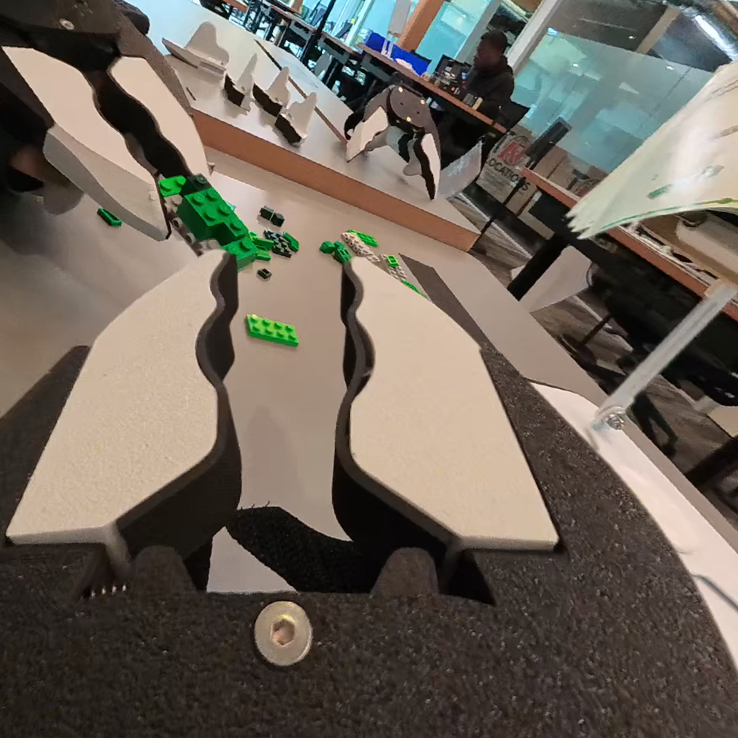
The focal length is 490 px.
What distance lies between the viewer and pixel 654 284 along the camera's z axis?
1731 mm

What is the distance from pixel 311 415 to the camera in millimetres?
254

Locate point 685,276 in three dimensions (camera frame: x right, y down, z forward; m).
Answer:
(0.877, -0.289, 1.544)

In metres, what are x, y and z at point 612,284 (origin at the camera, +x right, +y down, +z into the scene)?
(1.003, -0.394, 2.257)

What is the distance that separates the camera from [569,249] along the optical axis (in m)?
2.574

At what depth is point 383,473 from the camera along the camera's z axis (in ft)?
0.243

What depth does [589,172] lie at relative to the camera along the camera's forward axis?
467.1 centimetres

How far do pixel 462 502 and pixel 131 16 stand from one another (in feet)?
1.998

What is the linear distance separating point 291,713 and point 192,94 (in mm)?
571

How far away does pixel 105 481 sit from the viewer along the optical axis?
0.216 ft

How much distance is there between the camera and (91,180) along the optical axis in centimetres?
16.0

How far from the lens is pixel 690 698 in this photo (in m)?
0.060

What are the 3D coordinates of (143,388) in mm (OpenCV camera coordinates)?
(-39, 3, 79)

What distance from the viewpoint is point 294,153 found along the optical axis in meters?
0.504

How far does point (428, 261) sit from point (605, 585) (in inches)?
20.75
